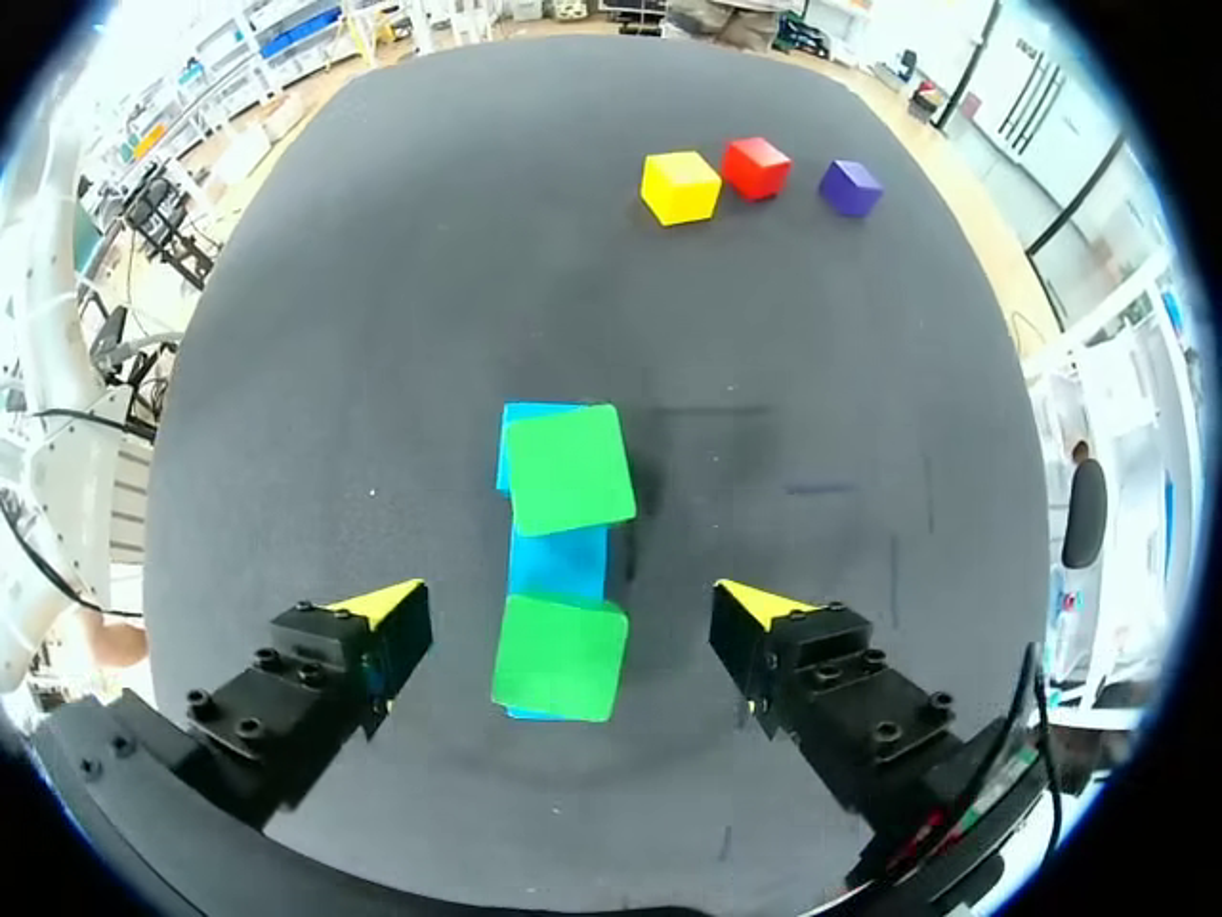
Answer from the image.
Query: Can I get the width of the green cube seen at 569,482? Use m. Format: JSON
Result: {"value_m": 0.029}
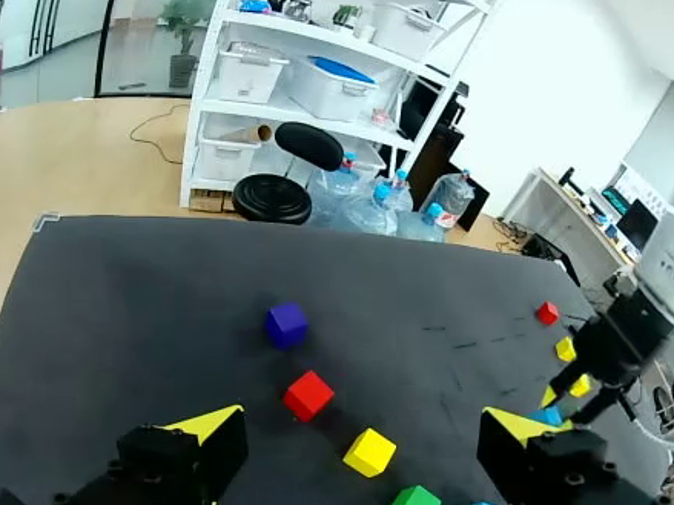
Query: Can I get the width of the end blue cube seen at 287,324? Use m. Format: JSON
Result: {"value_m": 0.039}
